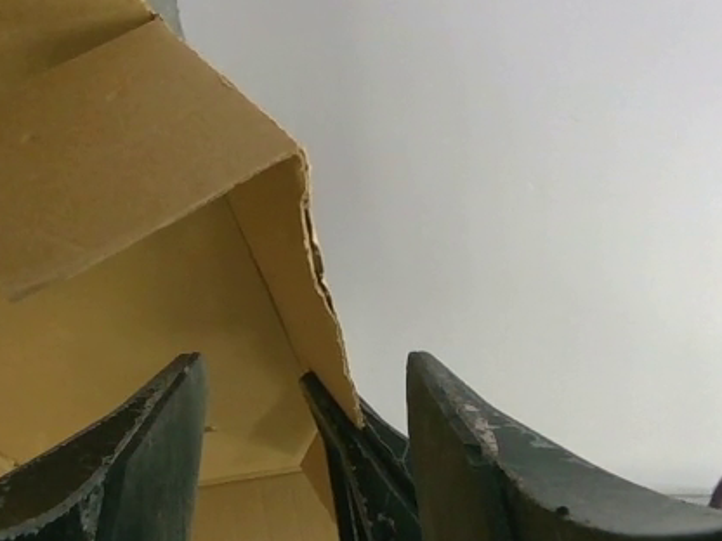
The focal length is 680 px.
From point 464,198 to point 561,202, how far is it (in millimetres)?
100

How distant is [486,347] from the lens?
820 millimetres

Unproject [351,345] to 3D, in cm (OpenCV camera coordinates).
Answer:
(-1.3, 9.4, 84.1)

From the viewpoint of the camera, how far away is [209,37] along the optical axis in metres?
0.677

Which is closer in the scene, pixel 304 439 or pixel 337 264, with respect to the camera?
pixel 304 439

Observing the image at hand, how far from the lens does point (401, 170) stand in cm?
72.9

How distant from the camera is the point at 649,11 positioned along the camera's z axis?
0.632 m

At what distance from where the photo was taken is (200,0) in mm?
661

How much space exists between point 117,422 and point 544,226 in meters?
0.687

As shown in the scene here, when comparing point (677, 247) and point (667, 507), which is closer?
point (667, 507)

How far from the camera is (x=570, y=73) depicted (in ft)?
2.187

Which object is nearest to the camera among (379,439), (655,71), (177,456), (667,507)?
(667,507)

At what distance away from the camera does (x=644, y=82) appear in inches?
26.07

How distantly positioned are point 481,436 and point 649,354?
0.777 metres

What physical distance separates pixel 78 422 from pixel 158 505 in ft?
0.813

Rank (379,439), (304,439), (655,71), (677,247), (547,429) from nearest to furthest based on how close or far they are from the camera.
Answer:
(379,439), (304,439), (655,71), (677,247), (547,429)

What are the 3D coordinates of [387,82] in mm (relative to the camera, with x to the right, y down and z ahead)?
(26, -189, 687)

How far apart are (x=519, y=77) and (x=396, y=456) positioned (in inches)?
20.46

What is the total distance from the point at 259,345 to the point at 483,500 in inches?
8.59

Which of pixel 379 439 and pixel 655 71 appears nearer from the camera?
pixel 379 439

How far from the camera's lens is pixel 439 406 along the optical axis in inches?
4.29

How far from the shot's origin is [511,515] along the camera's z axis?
0.071 meters

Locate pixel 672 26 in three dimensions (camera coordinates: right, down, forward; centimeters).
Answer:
(28.2, -22.2, 63.7)
